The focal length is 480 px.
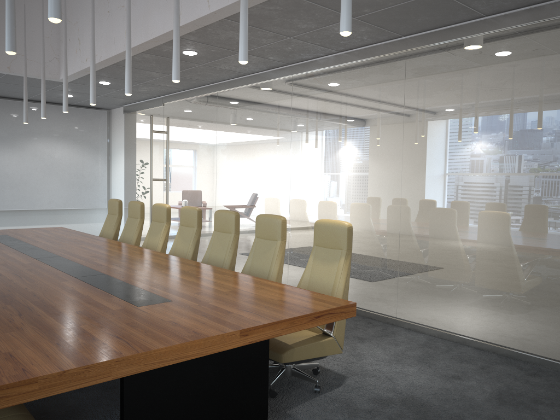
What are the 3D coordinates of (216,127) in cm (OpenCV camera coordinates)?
(-115, -151, 883)

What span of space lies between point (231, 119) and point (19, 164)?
571 centimetres

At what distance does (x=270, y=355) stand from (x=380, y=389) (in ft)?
3.45

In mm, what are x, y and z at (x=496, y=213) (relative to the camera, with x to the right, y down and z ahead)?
(2251, 37, 5035)

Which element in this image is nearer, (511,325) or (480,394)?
(480,394)

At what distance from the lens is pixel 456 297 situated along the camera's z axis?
17.7ft

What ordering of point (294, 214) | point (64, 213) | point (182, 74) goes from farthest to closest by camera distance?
point (64, 213) > point (182, 74) > point (294, 214)

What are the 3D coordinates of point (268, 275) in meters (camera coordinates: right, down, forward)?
(-0.12, 0.66, 4.90)

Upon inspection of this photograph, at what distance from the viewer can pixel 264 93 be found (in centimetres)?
779

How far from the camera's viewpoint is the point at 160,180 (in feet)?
34.4

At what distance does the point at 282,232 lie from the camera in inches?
194

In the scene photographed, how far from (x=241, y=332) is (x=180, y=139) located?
7551 mm

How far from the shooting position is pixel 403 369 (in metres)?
4.58

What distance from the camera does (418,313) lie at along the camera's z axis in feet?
18.9

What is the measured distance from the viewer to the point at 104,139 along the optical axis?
12301mm

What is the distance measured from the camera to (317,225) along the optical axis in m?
4.61

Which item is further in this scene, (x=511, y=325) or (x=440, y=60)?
(x=440, y=60)

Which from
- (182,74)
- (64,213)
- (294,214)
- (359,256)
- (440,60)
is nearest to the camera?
(440,60)

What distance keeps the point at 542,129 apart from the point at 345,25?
286 centimetres

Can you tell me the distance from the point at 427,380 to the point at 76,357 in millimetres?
3170

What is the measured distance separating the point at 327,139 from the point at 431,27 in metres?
2.02

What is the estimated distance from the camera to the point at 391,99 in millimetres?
5974

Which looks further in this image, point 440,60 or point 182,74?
point 182,74
